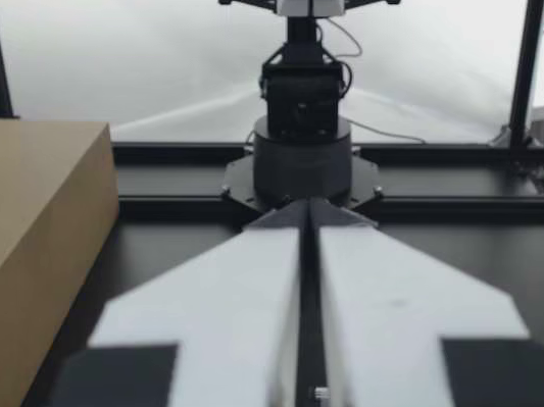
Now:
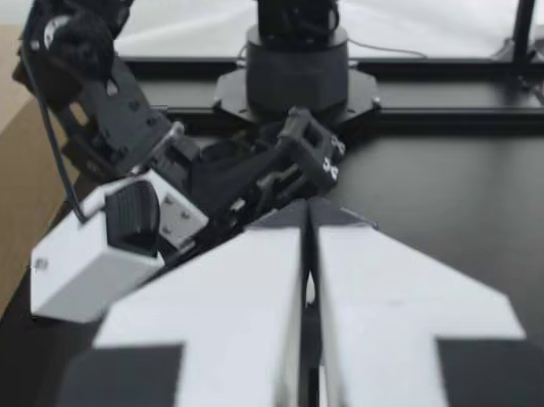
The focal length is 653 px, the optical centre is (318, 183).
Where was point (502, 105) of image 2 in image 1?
[500, 193]
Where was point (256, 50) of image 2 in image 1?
[264, 142]
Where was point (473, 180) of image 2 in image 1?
[473, 271]
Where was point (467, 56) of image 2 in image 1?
[466, 141]
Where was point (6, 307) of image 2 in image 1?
[18, 405]
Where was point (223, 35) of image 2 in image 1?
[230, 118]
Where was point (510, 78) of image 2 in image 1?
[508, 164]
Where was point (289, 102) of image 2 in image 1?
[294, 192]
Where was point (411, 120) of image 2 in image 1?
[412, 209]
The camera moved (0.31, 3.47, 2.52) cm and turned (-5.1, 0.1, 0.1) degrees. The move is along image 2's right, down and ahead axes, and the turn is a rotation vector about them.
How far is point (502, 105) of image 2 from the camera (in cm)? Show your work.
Match in image 1: (500, 193)
Lens distortion: small
Corrected for the turn = (500, 193) rotated by (5.1, -0.1, -0.1) degrees = (499, 134)
Disparity in y = 134 - 105 = 29 px
Pixels from centre = 134 - 183 = -49 px
Depth = (focal length * move down - pixels from centre * move ahead) / disparity = (653 * 3.47 - (-49) * 2.52) / 29 = (2265.91 - (-123.48)) / 29 = 2389.39 / 29 = 82.4 cm
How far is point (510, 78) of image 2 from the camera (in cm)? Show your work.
Match in image 1: (508, 164)
Lens distortion: small
Corrected for the turn = (508, 164) rotated by (5.1, -0.1, -0.1) degrees = (508, 105)
Disparity in y = 105 - 78 = 27 px
Pixels from centre = 105 - 183 = -78 px
Depth = (focal length * move down - pixels from centre * move ahead) / disparity = (653 * 3.47 - (-78) * 2.52) / 27 = (2265.91 - (-196.56)) / 27 = 2462.47 / 27 = 91.2 cm
